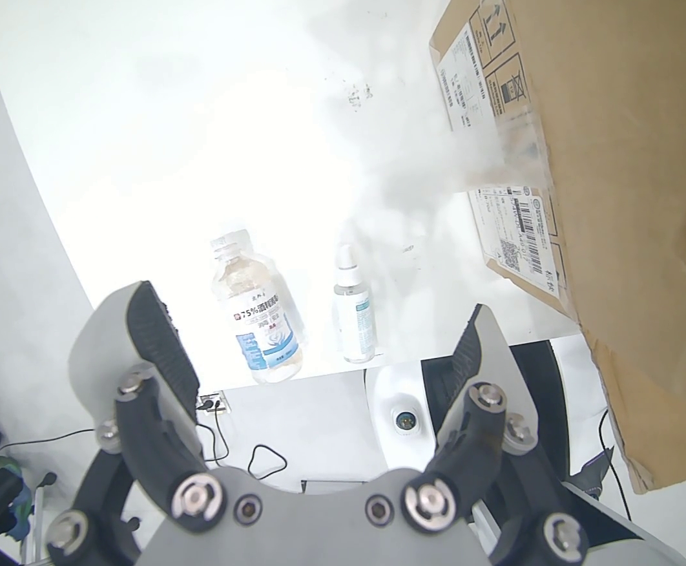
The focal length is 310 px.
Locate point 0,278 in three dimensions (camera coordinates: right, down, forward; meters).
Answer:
(-1.375, -0.021, 1.060)

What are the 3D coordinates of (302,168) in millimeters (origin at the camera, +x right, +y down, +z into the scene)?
(-44, -125, 337)

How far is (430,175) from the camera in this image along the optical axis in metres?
0.34

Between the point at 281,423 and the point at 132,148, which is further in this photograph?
the point at 281,423

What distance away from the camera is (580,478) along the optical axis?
2.587ft

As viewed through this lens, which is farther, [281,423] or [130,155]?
[281,423]

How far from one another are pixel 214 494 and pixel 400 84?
35.7 cm

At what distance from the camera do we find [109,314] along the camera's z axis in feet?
0.30

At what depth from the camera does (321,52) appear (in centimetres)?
30.2

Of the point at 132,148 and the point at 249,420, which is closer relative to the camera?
the point at 132,148

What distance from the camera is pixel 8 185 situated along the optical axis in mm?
980

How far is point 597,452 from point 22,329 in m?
2.02

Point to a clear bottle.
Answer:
[257,317]

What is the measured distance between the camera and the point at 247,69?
307 mm

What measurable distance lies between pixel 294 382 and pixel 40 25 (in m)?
1.10

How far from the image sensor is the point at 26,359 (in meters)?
1.15

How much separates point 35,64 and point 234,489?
50.2cm

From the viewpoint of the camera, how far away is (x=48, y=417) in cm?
121.4

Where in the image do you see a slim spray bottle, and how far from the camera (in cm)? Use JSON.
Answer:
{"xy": [354, 314], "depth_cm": 35.0}
